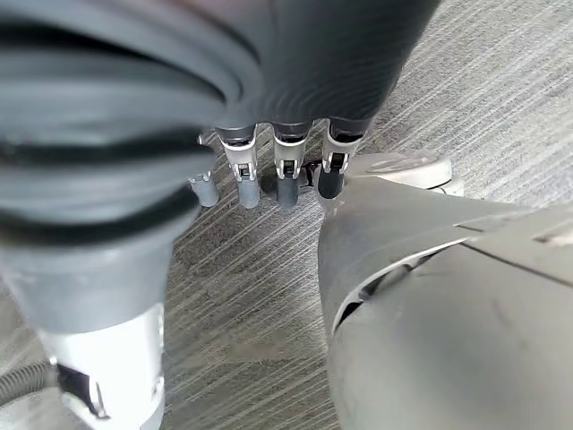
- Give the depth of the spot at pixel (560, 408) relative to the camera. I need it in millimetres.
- 71 millimetres
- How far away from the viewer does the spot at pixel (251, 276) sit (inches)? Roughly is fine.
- 24 inches
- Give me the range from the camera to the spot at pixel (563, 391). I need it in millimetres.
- 73 millimetres
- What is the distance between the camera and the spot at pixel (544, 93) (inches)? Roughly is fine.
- 18 inches
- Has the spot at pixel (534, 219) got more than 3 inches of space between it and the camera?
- yes
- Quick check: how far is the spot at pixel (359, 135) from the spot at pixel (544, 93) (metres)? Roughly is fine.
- 0.54 metres
